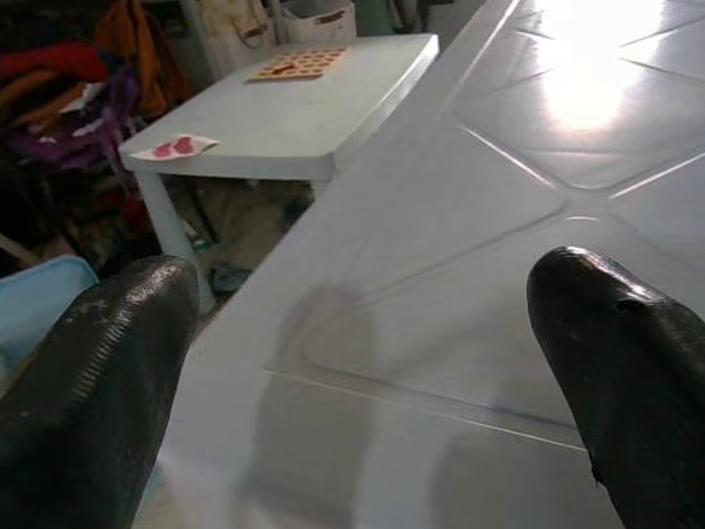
> The spot at pixel x=201, y=127 closer than the spot at pixel x=660, y=399?
No.
> Checking: how far is the spot at pixel x=201, y=127 from the spot at pixel x=660, y=399? (in m) Just the number.
1.097
> I'd like the distance from the camera to the spot at pixel x=695, y=441. (in m) Just the number.
0.064
